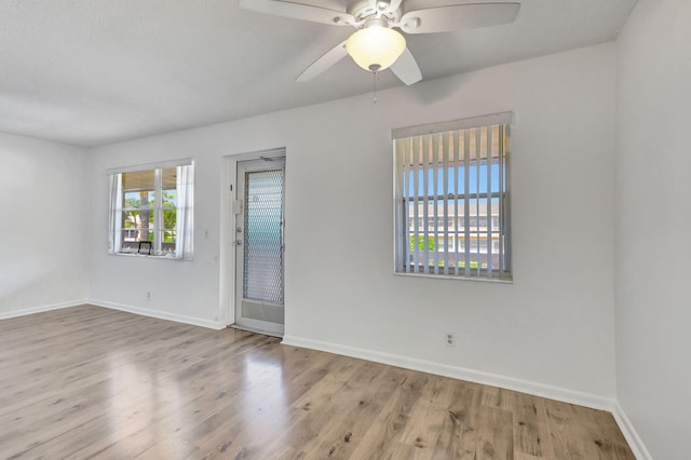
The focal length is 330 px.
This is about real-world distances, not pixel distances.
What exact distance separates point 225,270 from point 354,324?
1817 millimetres

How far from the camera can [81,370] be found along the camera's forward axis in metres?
2.76

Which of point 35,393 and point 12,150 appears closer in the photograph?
point 35,393

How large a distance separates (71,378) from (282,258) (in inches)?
80.4

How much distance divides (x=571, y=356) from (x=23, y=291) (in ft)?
21.1

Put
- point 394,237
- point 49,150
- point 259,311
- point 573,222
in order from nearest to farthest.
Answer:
point 573,222 → point 394,237 → point 259,311 → point 49,150

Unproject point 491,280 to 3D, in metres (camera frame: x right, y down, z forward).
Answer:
(1.13, 0.39, 2.52)

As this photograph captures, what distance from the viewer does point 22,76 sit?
8.72 feet

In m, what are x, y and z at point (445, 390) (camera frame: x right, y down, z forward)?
(0.75, 1.21, 2.45)

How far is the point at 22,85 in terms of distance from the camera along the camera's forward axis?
2.84m

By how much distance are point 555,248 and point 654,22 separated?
137cm

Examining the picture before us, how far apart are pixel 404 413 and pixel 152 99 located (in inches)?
138

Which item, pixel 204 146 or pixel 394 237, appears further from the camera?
pixel 204 146

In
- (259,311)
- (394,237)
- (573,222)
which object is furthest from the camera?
(259,311)

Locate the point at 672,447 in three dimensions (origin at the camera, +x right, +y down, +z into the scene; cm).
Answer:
(144, 96, 143)

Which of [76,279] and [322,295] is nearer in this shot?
[322,295]

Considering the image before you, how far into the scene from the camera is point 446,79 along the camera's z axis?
2.69m

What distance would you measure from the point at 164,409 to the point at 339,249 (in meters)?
1.82

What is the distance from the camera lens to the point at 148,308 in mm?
4461

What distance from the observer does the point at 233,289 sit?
4039 millimetres

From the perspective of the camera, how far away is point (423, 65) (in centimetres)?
249

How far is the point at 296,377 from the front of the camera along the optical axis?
8.76 feet

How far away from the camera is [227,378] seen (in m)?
2.64
